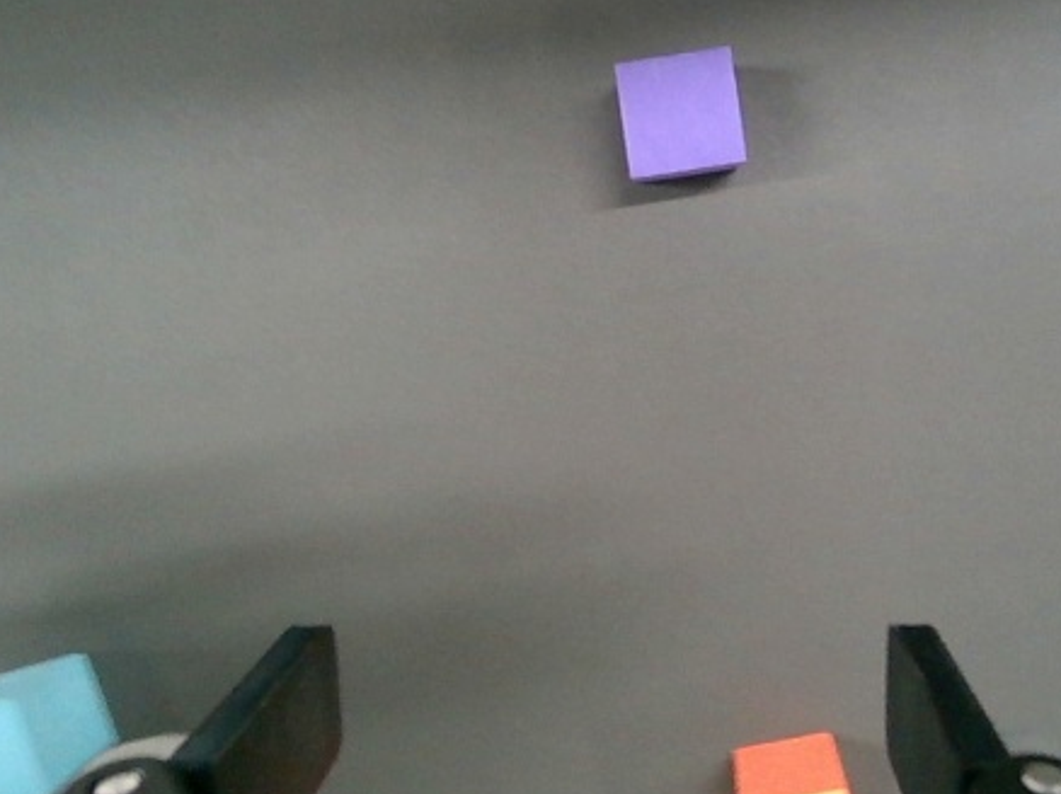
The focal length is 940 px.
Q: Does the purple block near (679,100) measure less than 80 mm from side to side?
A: yes
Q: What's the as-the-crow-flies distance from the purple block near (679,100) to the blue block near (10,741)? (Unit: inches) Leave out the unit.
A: 20.5
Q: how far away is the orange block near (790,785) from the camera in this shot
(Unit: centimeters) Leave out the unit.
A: 53.9
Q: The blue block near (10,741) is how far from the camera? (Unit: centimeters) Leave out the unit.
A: 52.8
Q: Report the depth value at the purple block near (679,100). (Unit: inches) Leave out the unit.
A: 19.0
